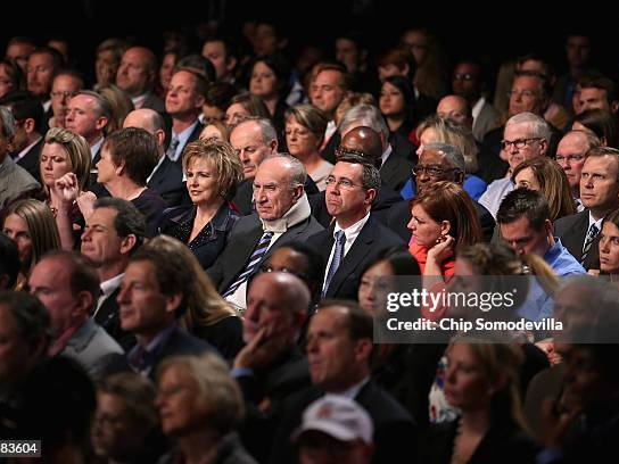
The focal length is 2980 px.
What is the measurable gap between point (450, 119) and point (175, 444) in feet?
30.5

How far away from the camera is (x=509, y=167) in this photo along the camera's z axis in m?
19.0

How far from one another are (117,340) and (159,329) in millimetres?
1013

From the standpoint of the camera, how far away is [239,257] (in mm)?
15391

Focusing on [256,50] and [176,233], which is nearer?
[176,233]

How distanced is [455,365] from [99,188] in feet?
22.3

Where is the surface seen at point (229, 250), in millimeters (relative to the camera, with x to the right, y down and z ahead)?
(-418, 98, 15539)

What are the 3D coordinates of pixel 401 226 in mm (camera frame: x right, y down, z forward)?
(492, -27, 15984)

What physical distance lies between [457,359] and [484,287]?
5.26ft

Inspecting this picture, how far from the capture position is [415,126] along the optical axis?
72.3 feet

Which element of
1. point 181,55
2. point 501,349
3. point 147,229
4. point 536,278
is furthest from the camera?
point 181,55

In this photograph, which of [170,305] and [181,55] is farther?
[181,55]

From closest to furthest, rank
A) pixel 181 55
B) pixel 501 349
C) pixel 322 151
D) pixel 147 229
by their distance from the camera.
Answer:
1. pixel 501 349
2. pixel 147 229
3. pixel 322 151
4. pixel 181 55

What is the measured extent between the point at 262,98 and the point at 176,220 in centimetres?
694

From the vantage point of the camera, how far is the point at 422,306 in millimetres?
12031

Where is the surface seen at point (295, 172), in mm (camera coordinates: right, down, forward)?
(-75, -316, 15766)

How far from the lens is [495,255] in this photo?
11.8 meters

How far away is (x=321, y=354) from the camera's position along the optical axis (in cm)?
1038

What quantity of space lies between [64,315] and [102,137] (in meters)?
8.14

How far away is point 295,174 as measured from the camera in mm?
15734

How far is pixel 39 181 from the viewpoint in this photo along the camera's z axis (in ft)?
60.8

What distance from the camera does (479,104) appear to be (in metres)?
23.1

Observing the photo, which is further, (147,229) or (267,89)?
(267,89)
